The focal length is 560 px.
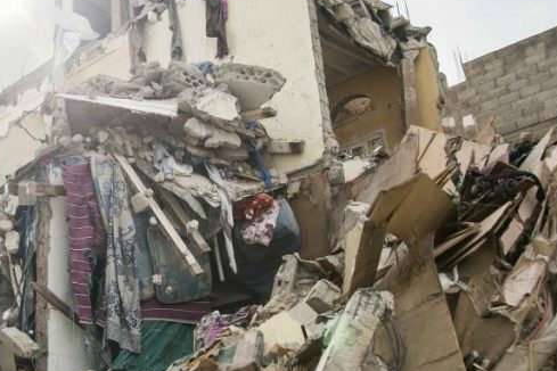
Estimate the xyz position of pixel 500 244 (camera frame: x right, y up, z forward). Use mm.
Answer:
(1511, -396, 4365)

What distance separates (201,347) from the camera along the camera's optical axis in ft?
17.0

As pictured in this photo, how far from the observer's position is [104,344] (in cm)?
589

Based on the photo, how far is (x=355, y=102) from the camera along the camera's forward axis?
1308 centimetres

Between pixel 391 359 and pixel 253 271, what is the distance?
3329 mm

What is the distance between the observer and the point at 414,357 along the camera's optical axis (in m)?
3.26

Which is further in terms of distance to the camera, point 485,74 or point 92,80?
point 485,74

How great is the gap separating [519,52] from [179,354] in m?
9.69

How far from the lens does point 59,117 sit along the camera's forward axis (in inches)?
268

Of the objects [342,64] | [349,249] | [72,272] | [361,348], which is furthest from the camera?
[342,64]

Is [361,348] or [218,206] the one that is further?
[218,206]

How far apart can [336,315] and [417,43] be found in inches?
328

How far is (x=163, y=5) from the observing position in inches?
407

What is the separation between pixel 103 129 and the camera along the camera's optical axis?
21.7 ft

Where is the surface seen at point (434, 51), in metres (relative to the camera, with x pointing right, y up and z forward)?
(2.82, 2.53, 11.13)

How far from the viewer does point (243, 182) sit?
6855 mm

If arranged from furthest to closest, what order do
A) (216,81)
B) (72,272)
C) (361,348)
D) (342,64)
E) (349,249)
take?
(342,64), (216,81), (72,272), (349,249), (361,348)

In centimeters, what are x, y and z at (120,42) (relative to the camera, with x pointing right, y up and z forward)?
(-321, 291, 1090)

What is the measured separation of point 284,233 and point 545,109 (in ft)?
25.0

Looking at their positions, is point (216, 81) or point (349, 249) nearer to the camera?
point (349, 249)

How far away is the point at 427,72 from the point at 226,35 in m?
3.87

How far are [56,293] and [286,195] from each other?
122 inches

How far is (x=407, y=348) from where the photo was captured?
10.8 ft
